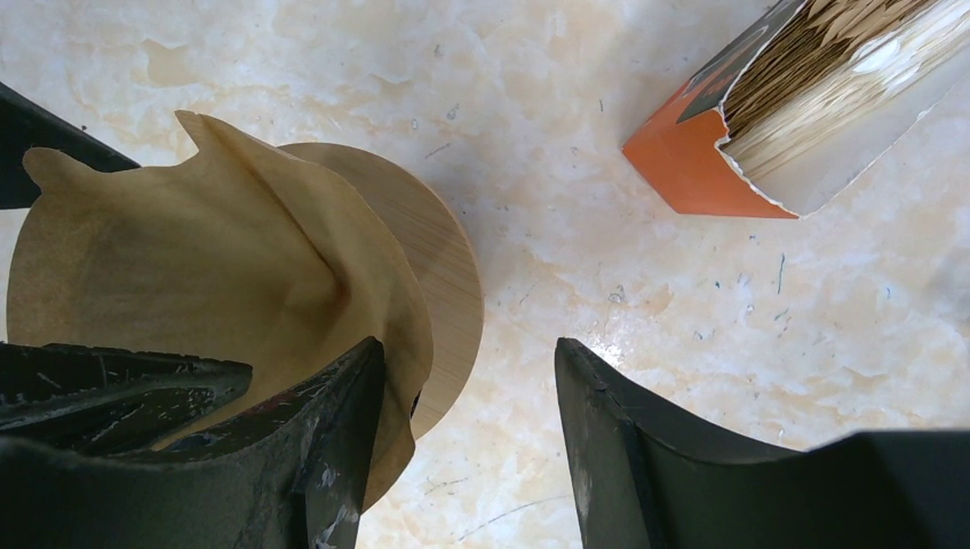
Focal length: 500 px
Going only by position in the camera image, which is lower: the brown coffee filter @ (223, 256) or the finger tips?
the finger tips

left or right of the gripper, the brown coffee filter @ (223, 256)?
left

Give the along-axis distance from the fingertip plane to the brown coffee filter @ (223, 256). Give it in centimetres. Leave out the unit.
1.3

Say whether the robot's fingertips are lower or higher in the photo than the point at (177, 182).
lower

